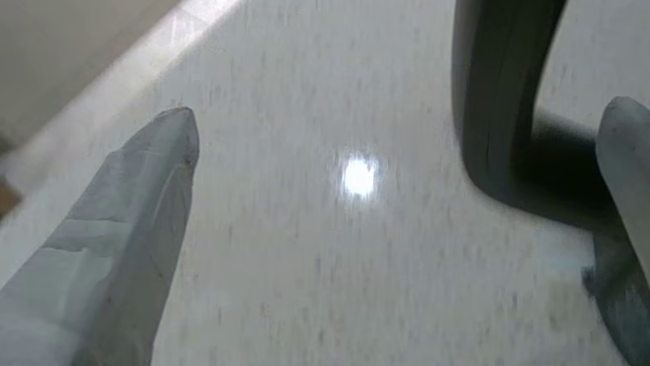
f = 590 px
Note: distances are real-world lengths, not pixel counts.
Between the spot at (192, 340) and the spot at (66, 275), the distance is 7.2 in.
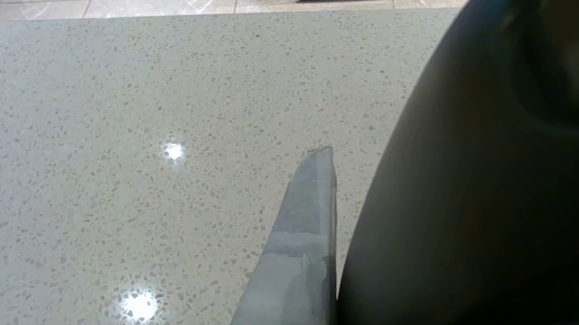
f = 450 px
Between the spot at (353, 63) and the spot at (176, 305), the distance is 9.6 in.
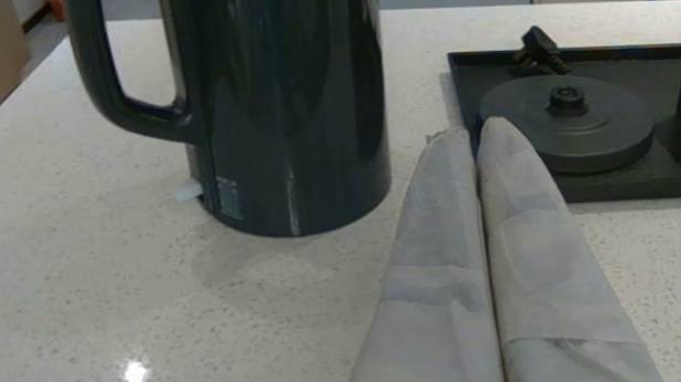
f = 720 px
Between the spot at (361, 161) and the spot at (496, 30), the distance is 15.1 in.
